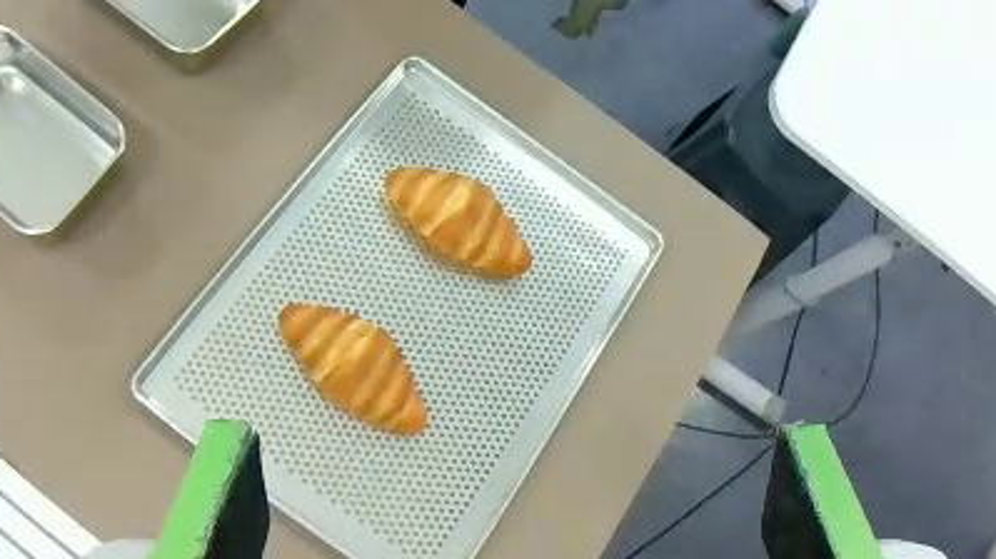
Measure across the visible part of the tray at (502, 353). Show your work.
Actual size ≈ 30.8 cm
Opposite edges: (264, 220), (552, 431)
Size in the image = √((552 - 264)² + (431 - 220)²) = 357 px
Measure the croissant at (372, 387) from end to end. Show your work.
Actual size ≈ 12.8 cm
Opposite edges: (310, 304), (406, 432)
Size in the image = √((406 - 310)² + (432 - 304)²) = 160 px
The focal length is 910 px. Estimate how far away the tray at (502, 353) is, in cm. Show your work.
Distance = focal length · actual size / size in the image = 910 · 30.8 / 357 = 78.5 cm
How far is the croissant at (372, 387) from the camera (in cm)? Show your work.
Distance = focal length · actual size / size in the image = 910 · 12.8 / 160 = 72.8 cm
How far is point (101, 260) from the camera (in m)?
0.707
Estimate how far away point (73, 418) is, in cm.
65.1
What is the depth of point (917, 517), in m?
1.817
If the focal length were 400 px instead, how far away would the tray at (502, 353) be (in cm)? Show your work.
Distance = focal length · actual size / size in the image = 400 · 30.8 / 357 = 34.5 cm
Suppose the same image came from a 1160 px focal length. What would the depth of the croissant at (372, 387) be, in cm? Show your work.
Distance = focal length · actual size / size in the image = 1160 · 12.8 / 160 = 92.8 cm
